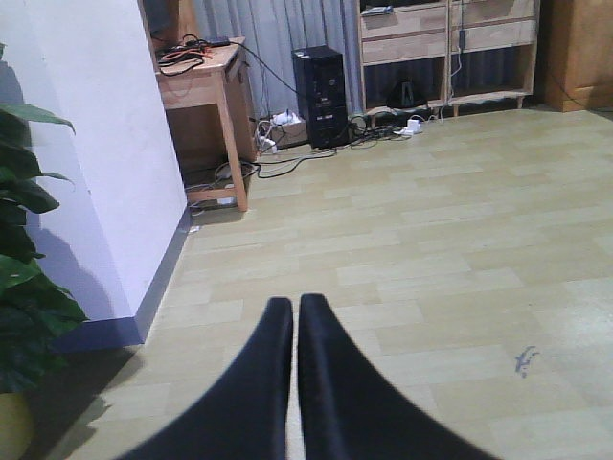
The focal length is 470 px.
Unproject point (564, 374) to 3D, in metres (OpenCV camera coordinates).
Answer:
(0.697, 0.423, 1.235)

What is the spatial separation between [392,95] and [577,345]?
2.395 meters

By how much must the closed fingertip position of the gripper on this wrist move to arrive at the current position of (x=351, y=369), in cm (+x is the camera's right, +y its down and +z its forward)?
(1.0, -0.2, -3.8)

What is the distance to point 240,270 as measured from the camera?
189.0 centimetres

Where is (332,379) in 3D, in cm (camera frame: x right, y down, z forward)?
(0.6, 2.8, 7.9)

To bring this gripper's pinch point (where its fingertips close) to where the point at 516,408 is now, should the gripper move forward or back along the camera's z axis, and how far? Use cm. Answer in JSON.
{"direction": "forward", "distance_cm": 104.1}

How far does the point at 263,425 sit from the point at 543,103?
12.691ft

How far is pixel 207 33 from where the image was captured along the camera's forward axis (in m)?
3.465

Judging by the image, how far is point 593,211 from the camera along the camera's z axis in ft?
6.461

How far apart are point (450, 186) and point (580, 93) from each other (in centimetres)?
149.9

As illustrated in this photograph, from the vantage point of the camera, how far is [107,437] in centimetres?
124.2

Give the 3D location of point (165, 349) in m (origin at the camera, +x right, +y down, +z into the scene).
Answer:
(-0.413, 0.444, 1.522)

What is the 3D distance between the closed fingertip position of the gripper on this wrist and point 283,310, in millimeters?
15

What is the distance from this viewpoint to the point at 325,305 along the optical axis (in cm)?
10.9

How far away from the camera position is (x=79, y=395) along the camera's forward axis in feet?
4.557

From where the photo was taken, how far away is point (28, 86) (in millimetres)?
1204

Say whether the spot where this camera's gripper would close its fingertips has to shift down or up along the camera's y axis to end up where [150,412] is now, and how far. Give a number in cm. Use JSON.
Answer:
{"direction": "down", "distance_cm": 51.9}

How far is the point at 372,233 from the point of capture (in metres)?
2.029

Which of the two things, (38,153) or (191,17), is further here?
(191,17)

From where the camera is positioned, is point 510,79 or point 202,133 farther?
point 510,79

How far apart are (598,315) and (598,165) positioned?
4.085 ft

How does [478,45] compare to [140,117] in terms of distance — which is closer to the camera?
[140,117]

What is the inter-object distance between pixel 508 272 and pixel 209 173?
1.858 meters

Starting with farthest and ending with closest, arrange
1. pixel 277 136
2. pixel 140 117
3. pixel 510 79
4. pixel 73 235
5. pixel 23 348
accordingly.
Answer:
pixel 510 79 → pixel 277 136 → pixel 140 117 → pixel 73 235 → pixel 23 348

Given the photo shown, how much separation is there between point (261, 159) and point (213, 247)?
1.141m

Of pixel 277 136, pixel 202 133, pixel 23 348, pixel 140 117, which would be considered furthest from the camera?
pixel 277 136

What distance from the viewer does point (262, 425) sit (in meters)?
0.066
